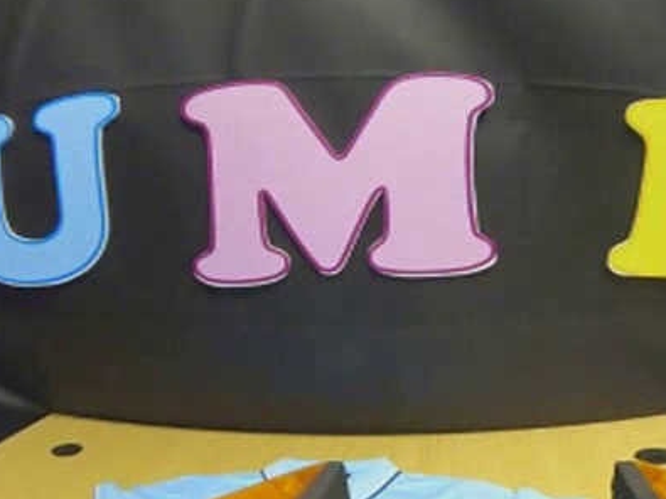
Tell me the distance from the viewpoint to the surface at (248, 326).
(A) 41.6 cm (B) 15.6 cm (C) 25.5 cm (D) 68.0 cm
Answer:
(D)
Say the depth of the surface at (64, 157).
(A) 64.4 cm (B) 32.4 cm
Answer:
(A)
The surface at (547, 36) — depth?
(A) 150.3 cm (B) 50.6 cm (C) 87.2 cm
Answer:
(B)
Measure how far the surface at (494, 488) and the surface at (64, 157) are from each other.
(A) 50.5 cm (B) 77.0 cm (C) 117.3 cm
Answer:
(B)
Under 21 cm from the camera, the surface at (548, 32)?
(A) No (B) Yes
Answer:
(A)
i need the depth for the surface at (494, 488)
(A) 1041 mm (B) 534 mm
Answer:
(B)
